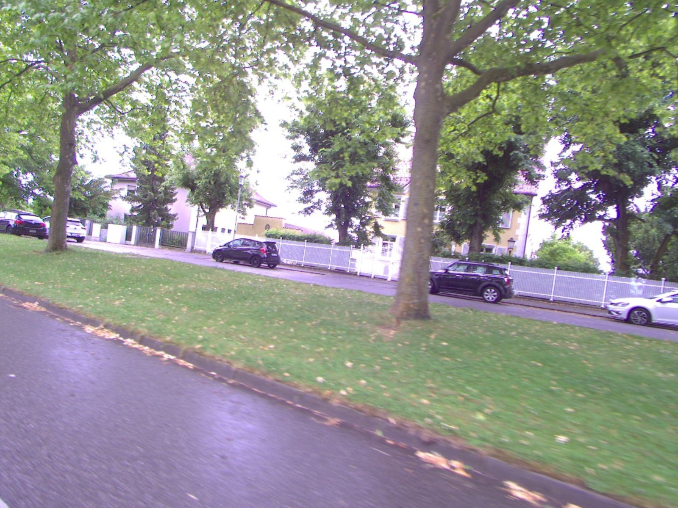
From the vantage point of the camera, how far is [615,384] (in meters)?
5.63

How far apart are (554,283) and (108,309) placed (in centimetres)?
1973

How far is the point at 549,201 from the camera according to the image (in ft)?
79.2

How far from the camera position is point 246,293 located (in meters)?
10.6

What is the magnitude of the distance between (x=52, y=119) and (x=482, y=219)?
72.2ft

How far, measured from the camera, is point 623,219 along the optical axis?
21.2 m

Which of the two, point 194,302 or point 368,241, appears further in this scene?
point 368,241

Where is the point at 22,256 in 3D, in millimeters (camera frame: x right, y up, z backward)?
(-10583, -78, -13805)

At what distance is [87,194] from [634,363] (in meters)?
44.2

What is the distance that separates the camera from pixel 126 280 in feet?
36.9

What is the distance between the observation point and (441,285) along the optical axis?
58.4 ft

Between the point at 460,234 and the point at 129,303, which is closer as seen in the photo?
the point at 129,303

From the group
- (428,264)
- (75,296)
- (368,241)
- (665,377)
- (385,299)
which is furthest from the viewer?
(368,241)

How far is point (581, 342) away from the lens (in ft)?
26.6

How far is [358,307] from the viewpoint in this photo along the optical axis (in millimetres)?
9443

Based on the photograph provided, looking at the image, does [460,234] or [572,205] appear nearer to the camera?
[572,205]

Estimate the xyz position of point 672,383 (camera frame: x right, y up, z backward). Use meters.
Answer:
(4.59, -1.72, -5.79)

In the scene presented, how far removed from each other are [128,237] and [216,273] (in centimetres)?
2480

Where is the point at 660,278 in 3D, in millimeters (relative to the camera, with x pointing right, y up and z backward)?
(16590, -1252, -21838)

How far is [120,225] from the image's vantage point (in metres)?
35.3

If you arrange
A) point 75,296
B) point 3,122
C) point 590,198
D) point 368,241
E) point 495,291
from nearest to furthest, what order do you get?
point 75,296 < point 495,291 < point 3,122 < point 590,198 < point 368,241

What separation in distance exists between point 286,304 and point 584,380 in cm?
583

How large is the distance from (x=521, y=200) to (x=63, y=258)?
27762mm
